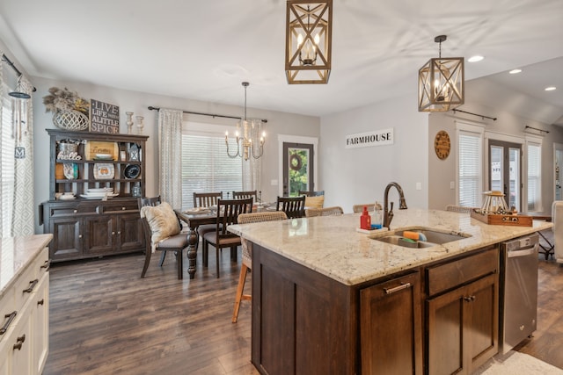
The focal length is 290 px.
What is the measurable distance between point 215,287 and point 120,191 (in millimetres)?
2637

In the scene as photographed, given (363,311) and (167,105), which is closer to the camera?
(363,311)

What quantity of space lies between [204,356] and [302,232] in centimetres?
113

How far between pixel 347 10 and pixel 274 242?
2155mm

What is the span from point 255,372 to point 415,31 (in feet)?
10.8

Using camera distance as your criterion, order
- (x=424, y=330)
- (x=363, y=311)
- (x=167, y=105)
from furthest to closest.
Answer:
(x=167, y=105)
(x=424, y=330)
(x=363, y=311)

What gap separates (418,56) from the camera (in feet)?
11.4

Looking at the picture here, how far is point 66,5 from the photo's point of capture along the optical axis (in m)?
2.44

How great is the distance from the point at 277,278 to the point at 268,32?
2.47 m

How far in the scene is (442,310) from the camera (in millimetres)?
1474

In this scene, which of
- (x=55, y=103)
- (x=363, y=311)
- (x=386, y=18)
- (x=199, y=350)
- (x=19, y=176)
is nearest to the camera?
(x=363, y=311)

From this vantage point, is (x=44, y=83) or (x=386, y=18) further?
(x=44, y=83)

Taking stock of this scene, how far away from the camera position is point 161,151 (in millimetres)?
4996

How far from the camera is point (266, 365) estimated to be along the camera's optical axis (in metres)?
1.71

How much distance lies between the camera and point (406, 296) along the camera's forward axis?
51.2 inches

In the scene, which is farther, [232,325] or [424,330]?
[232,325]

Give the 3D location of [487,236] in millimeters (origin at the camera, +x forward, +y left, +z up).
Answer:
(1787, -1288, -308)

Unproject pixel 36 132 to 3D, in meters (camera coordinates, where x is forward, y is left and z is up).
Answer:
(4.19, 3.59, 0.81)

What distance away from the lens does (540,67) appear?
4.28 meters

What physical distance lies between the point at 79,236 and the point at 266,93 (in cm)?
365

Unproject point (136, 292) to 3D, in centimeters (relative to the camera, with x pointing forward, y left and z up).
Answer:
(313, 158, -114)

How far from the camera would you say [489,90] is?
204 inches

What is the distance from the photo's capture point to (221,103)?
5.63m
